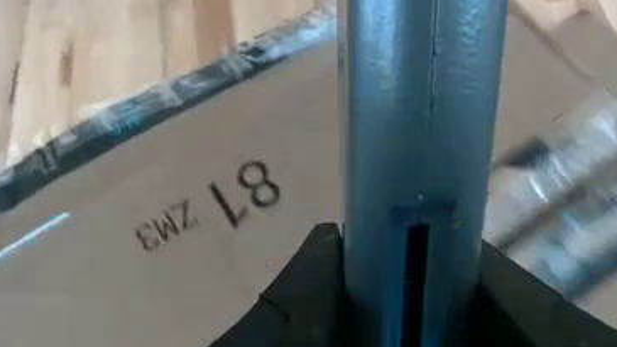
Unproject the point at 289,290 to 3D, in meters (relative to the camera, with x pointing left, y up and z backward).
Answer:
(0.002, -0.016, -0.077)

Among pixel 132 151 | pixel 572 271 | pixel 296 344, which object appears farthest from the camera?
pixel 132 151

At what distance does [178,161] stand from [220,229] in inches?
1.74

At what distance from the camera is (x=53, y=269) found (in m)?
0.271

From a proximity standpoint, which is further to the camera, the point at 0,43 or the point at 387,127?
the point at 0,43

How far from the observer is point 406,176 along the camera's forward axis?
0.066 metres

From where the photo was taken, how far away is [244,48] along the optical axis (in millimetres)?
443

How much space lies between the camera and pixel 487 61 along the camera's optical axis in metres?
0.061

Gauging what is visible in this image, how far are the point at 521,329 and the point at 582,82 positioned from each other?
0.259 metres

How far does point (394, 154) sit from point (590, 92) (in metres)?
0.259

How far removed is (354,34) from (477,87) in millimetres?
15

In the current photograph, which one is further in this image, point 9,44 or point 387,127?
point 9,44

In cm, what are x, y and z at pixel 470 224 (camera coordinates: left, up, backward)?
(-2.1, -0.6, -6.9)

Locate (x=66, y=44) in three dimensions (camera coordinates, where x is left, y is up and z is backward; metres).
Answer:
(0.198, 0.106, -0.462)

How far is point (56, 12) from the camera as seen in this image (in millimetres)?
478

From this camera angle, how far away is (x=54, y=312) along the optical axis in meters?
0.262

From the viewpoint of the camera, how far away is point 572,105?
27.8 cm

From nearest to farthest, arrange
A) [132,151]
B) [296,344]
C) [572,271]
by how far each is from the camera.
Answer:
[296,344], [572,271], [132,151]

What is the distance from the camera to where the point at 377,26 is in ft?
0.199

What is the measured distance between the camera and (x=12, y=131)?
42.9cm

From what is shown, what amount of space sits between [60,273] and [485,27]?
25.9 cm

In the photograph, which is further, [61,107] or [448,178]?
[61,107]
